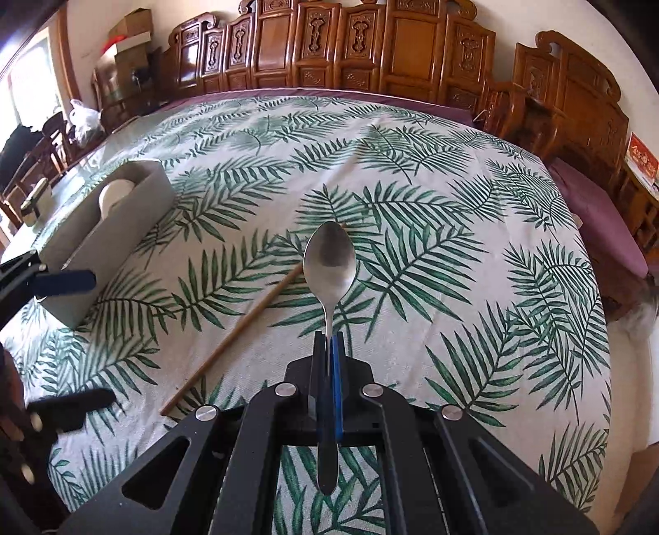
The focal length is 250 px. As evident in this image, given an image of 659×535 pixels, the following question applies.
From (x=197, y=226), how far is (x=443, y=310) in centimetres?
23.4

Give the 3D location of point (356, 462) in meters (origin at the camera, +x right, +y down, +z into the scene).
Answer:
(0.016, 0.104, 0.114)

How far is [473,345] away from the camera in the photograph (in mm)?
152

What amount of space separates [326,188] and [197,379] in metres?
0.213

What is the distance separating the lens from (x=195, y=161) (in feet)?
1.035

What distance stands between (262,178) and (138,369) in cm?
23.4

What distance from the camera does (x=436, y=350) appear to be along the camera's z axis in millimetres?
152

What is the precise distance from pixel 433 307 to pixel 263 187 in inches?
8.15

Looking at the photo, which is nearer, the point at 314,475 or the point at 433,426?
the point at 433,426

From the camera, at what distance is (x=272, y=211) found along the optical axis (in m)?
0.234

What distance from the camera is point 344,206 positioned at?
23.6 cm

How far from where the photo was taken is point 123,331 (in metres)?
0.160

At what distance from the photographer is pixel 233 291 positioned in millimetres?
182

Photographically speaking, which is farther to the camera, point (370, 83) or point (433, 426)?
point (370, 83)

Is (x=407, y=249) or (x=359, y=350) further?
(x=407, y=249)

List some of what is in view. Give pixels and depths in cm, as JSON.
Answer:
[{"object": "metal spoon", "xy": [329, 264], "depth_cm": 13.8}, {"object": "grey bin", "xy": [120, 230], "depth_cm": 18.8}, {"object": "counter", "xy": [473, 288], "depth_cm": 17.9}]

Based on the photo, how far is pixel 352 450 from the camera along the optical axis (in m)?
0.119

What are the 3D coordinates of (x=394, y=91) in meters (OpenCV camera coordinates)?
(0.294, -0.821, 0.868)
